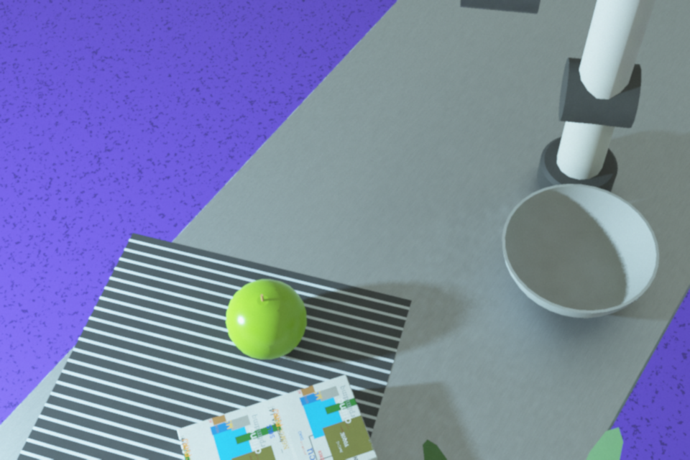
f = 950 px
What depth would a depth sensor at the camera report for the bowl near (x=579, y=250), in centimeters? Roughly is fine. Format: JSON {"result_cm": 103}
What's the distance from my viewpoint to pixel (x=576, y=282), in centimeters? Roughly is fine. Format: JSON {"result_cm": 101}
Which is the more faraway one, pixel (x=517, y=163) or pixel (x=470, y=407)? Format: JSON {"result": "pixel (x=517, y=163)"}
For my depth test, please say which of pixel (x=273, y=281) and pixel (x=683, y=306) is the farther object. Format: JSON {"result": "pixel (x=683, y=306)"}
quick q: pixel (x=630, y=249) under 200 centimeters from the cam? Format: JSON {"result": true}
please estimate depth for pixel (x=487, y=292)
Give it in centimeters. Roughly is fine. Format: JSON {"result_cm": 101}
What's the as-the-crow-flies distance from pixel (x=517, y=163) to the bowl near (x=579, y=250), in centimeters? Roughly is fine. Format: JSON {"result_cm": 14}
